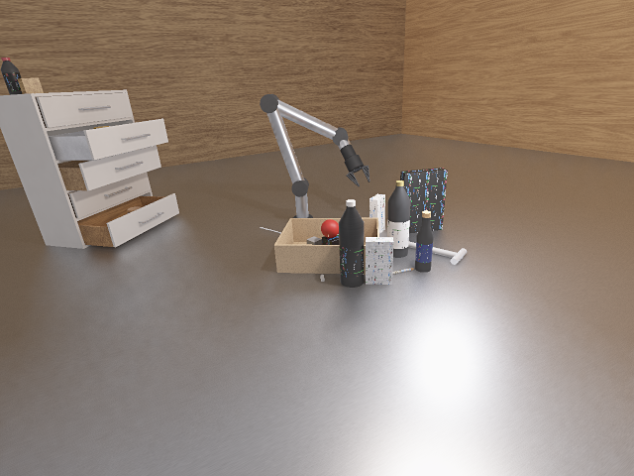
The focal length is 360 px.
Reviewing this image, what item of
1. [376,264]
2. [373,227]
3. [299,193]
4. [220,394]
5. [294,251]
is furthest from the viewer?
[299,193]

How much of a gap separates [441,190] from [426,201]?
0.082 m

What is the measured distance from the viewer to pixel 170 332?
3.622ft

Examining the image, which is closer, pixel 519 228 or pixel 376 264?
pixel 376 264

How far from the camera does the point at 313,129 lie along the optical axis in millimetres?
1788

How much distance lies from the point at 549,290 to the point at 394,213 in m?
0.585

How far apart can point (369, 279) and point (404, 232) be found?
28.0 cm

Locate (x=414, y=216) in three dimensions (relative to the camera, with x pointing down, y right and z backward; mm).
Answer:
(-100, 458, -1681)

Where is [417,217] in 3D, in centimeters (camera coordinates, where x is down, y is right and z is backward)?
(-9.6, 47.3, -168.5)

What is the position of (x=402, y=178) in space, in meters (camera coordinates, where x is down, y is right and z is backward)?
(-0.268, 0.390, -1.628)

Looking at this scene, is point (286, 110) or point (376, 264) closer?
point (376, 264)

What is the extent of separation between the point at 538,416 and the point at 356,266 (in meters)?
0.659

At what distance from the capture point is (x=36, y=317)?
122.2 centimetres

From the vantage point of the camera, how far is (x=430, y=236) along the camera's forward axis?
1.307m

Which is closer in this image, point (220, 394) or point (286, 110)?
point (220, 394)

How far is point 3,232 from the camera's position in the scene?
2.050m

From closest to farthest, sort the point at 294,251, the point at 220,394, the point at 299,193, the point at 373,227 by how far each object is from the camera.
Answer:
the point at 220,394
the point at 294,251
the point at 373,227
the point at 299,193

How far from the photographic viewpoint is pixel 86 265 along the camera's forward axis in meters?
1.585

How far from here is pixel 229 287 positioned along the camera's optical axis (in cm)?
134.0

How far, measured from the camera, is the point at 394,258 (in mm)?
1481

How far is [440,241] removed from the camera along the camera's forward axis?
1.608 meters

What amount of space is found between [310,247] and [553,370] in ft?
2.702

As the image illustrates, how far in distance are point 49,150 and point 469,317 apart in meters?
1.825
